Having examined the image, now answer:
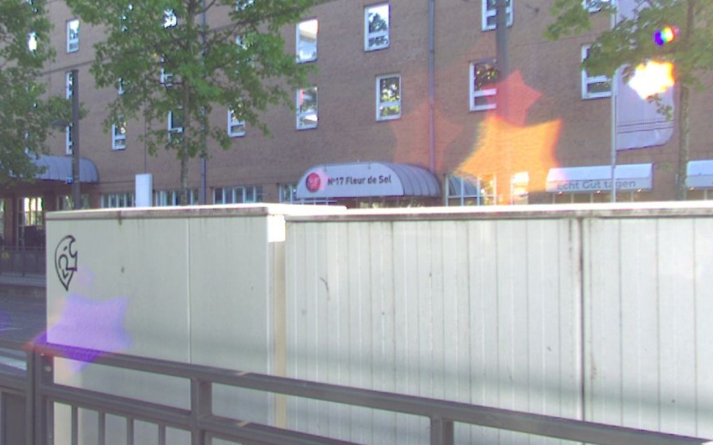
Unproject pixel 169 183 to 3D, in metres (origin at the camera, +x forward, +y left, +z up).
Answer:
(39.39, 8.94, 1.80)

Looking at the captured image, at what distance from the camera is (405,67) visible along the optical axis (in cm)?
3263

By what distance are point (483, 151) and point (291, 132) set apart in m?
8.55

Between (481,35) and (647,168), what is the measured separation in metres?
7.27

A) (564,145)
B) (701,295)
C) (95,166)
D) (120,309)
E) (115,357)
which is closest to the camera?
(115,357)

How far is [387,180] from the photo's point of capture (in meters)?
29.8

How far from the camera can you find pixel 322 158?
34.6 m

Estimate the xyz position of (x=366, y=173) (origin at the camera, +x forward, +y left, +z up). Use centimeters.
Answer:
(3025, -28, 172)

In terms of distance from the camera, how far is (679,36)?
13432 millimetres

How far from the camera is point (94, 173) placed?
4221cm

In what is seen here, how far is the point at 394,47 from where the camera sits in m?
33.0

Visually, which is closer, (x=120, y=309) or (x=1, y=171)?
(x=120, y=309)

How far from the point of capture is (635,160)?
2833cm

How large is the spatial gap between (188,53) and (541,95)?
1370 cm

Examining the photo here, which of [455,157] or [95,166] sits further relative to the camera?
[95,166]

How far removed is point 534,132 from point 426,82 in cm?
451

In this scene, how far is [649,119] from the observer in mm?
23653

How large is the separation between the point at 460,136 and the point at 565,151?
3774 millimetres

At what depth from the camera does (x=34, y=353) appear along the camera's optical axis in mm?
10508

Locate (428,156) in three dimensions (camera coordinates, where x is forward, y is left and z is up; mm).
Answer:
(32175, -2532, 2406)

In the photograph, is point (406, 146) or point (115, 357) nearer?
point (115, 357)

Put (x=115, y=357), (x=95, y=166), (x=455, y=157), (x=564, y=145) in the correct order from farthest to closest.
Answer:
1. (x=95, y=166)
2. (x=455, y=157)
3. (x=564, y=145)
4. (x=115, y=357)

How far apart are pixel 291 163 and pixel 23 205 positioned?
1974 centimetres
